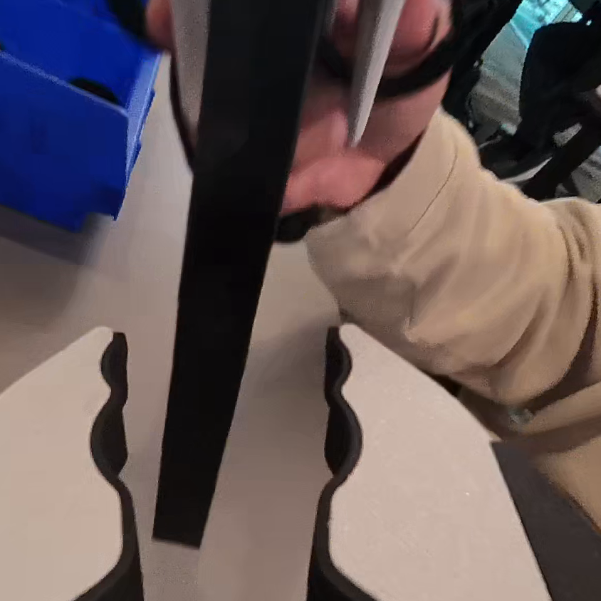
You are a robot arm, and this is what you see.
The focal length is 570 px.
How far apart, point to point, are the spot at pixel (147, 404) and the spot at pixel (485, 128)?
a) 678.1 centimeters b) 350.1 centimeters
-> b
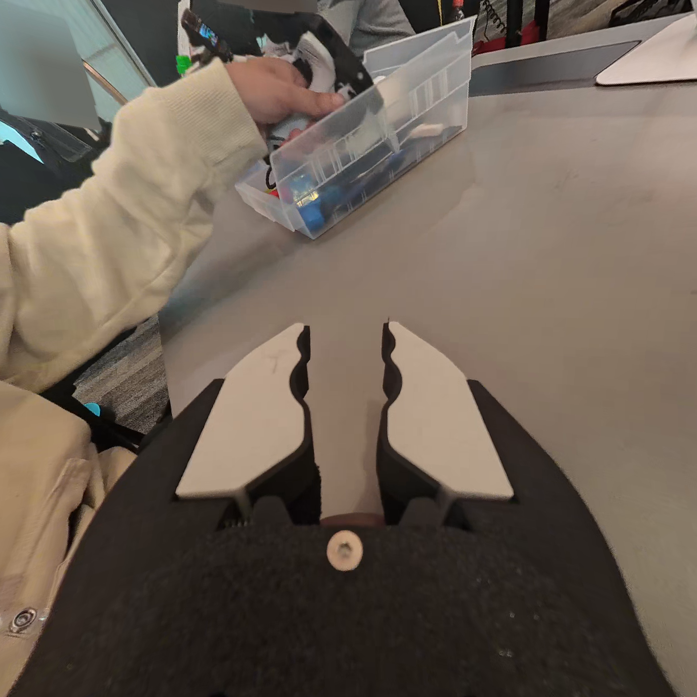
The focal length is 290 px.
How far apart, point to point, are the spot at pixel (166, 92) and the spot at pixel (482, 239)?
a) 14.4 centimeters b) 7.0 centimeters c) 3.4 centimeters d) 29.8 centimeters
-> d
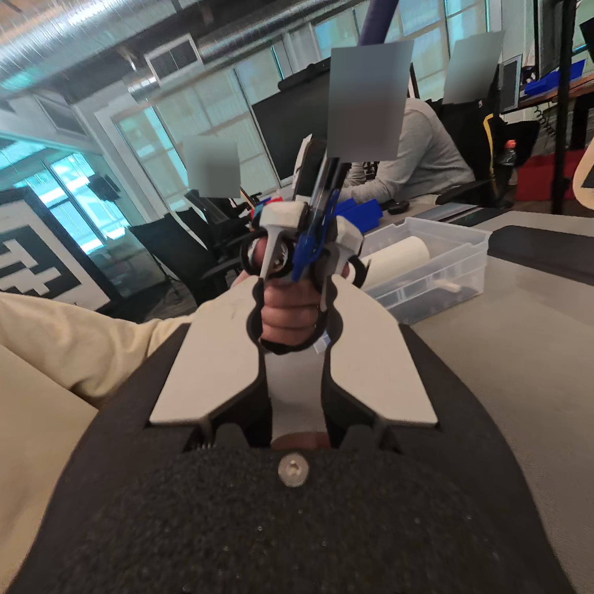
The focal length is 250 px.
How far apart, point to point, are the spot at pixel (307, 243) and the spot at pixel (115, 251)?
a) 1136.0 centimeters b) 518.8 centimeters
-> b
